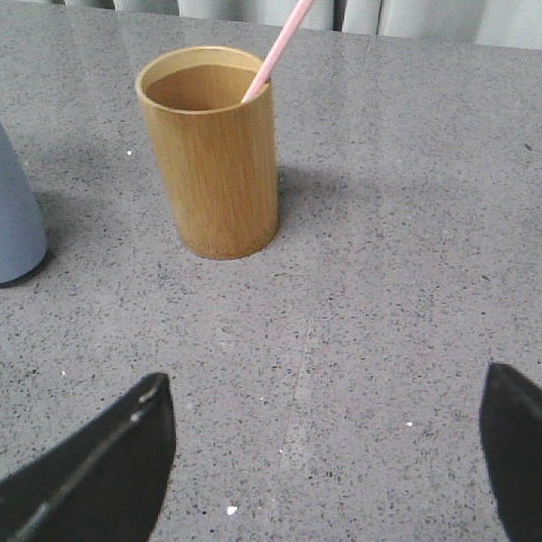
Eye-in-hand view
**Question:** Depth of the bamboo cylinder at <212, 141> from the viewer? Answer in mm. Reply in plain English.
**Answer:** The bamboo cylinder at <212, 141> has a depth from the camera of 333 millimeters.

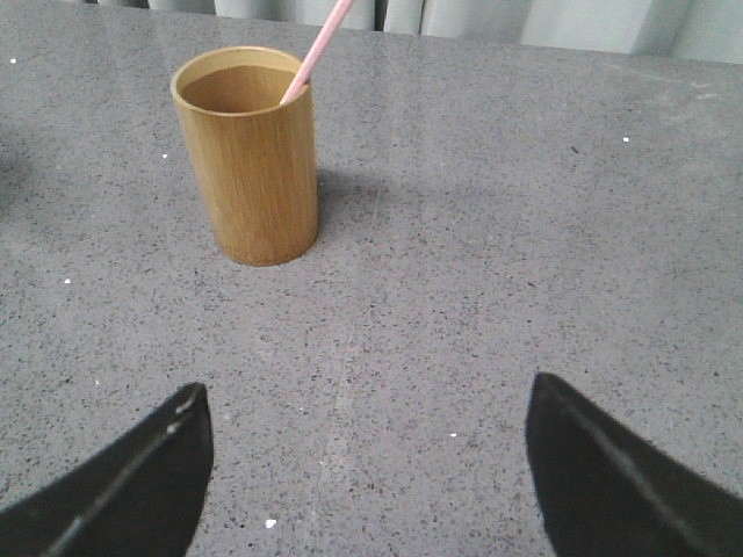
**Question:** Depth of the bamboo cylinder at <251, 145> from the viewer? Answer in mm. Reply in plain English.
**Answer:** The bamboo cylinder at <251, 145> has a depth from the camera of 333 millimeters.

